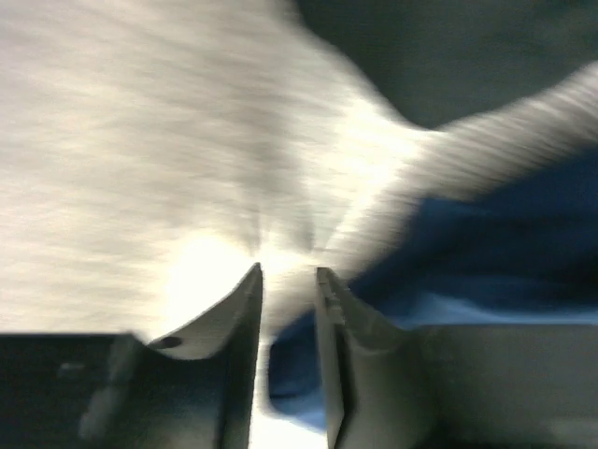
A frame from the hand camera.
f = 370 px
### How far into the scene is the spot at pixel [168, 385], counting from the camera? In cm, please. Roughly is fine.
4 cm.

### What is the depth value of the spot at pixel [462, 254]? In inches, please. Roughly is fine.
6 in.

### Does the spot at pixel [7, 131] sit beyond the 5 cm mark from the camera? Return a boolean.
True

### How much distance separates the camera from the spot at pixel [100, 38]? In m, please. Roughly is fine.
0.09 m.

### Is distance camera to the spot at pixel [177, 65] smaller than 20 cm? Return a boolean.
True

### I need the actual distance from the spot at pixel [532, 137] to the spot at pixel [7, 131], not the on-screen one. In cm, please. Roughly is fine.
17 cm.

